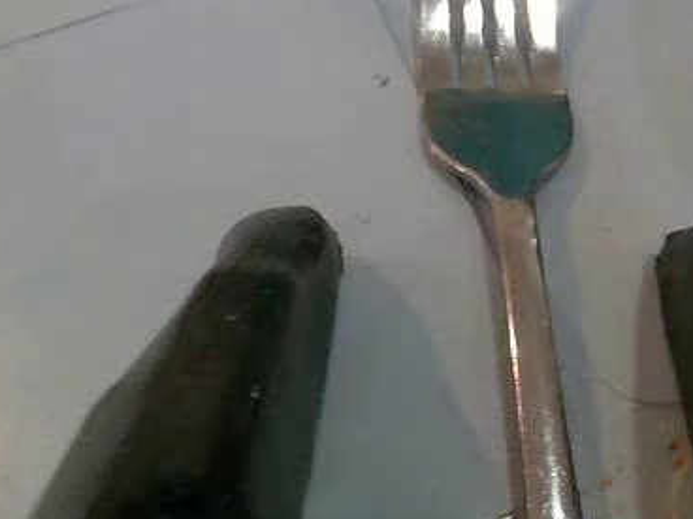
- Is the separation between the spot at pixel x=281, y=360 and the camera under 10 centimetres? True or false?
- true
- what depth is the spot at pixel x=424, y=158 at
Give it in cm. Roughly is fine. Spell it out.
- twelve centimetres
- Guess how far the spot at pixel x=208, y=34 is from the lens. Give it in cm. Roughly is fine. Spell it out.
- thirteen centimetres
